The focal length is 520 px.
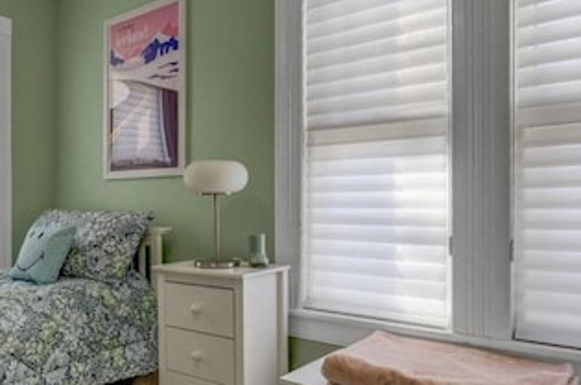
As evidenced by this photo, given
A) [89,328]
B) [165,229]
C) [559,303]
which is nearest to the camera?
[559,303]

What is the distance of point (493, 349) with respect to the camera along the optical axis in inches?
77.1

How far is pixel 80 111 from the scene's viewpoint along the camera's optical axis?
10.7ft

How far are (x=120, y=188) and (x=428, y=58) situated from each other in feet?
6.06

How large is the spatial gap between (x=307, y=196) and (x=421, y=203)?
0.48 m

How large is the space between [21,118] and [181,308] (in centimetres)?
190

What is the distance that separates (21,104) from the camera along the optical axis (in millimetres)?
3166

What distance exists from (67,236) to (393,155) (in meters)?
1.65

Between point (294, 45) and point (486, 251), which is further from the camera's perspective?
point (294, 45)

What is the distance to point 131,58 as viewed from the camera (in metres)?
2.97

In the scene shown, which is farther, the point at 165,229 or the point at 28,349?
the point at 165,229

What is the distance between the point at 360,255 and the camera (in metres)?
2.25

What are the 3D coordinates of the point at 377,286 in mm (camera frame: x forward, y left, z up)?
(2212, -322, -375)

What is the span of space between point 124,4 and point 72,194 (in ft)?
4.15

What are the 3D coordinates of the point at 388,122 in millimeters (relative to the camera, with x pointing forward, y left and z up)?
(2188, -361, 279)

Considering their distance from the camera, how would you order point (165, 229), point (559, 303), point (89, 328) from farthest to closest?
point (165, 229), point (89, 328), point (559, 303)

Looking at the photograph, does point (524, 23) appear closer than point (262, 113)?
Yes

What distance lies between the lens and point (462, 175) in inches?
80.0

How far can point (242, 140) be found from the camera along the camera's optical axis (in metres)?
2.56

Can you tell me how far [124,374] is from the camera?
2406 mm

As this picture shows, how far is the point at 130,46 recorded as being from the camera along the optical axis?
2.98m

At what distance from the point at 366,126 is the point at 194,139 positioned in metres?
0.95

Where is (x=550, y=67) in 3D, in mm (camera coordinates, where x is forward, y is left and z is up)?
(1915, -817, 412)
